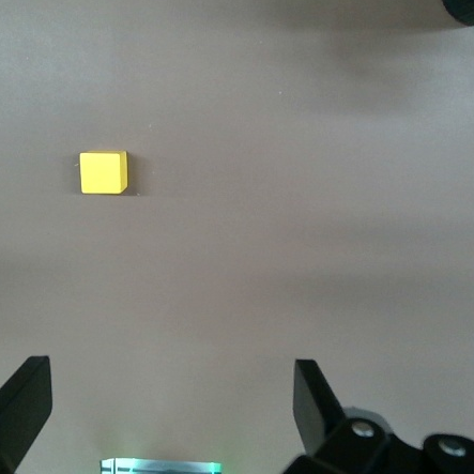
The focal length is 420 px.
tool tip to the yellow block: 37.9 cm
